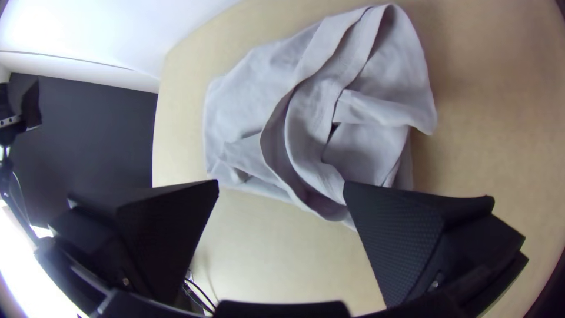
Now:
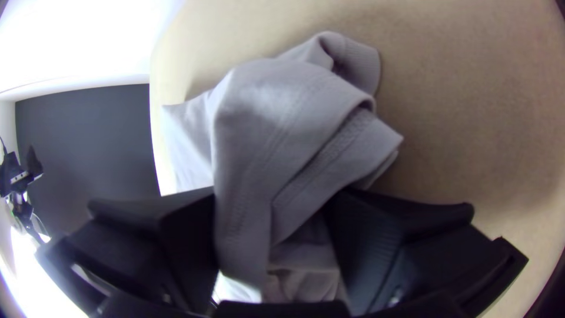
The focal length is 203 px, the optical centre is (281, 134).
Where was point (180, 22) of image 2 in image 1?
[228, 21]
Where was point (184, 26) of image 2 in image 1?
[235, 24]
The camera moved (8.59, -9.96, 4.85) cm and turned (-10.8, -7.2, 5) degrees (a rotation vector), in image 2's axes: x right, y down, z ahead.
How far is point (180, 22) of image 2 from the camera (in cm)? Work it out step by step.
Same point in image 1: (228, 21)
Lens distortion: too large to triangulate
Depth: about 28.2 cm
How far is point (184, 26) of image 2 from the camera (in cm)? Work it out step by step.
Same point in image 1: (235, 24)
Lens distortion: too large to triangulate
Depth: about 26.5 cm
